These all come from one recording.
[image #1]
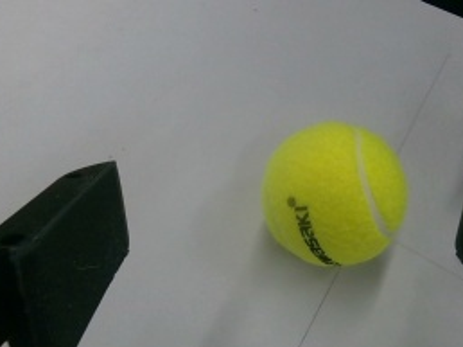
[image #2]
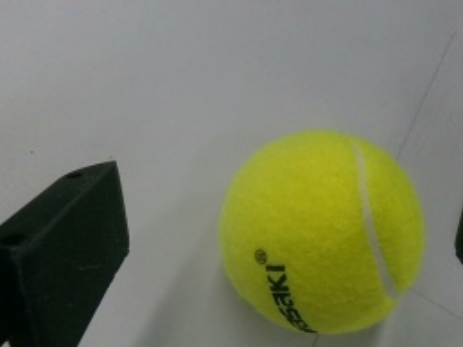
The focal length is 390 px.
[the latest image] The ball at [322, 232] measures 6.0 cm across.
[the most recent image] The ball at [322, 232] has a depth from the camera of 10.0 cm.
